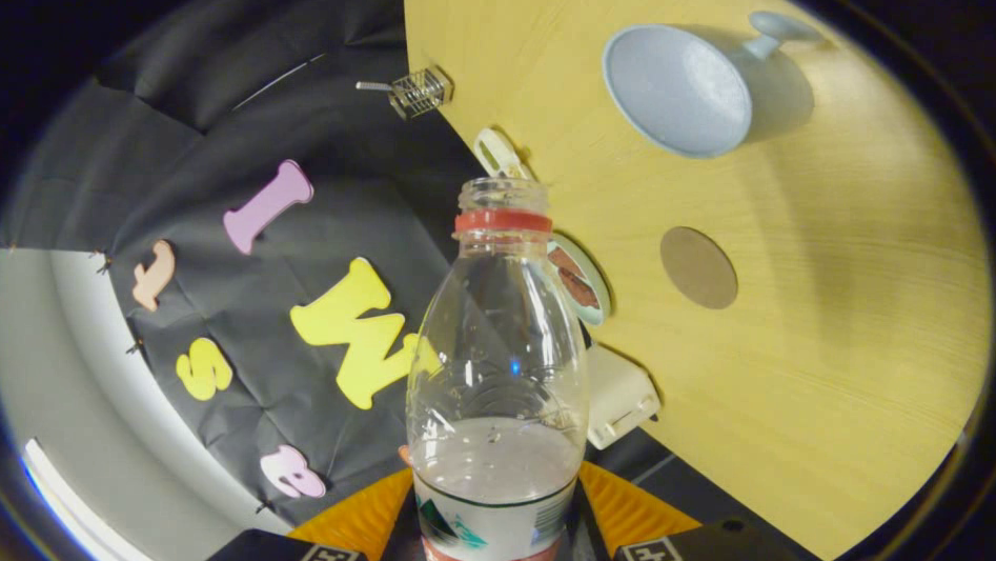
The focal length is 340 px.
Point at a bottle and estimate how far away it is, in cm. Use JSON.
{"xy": [495, 398], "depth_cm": 9.1}
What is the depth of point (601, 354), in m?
0.65
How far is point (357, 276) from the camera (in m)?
0.79
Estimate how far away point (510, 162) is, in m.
0.51
